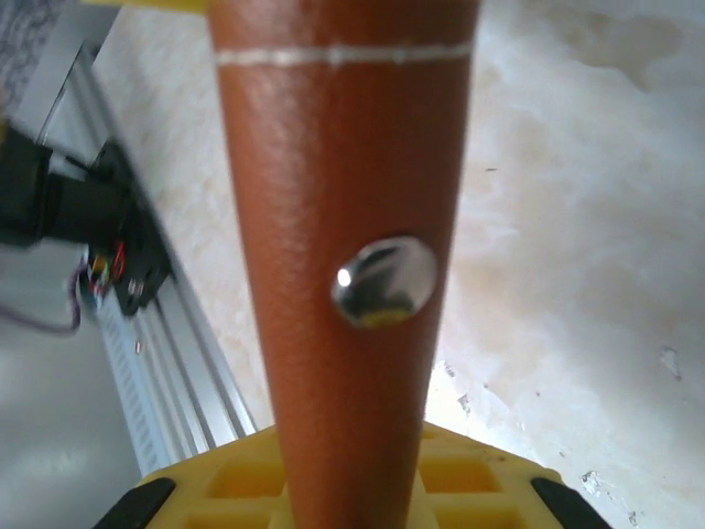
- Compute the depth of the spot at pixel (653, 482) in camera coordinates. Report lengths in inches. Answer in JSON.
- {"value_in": 6.0}
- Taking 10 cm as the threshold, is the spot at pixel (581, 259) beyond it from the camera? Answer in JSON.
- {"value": true}
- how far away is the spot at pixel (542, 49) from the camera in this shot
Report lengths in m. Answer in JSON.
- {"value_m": 0.199}
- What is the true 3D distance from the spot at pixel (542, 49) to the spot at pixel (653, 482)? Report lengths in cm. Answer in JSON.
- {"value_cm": 18.5}
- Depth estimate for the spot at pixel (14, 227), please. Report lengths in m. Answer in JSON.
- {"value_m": 0.317}
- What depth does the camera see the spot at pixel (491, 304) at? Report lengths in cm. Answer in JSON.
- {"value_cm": 19.6}
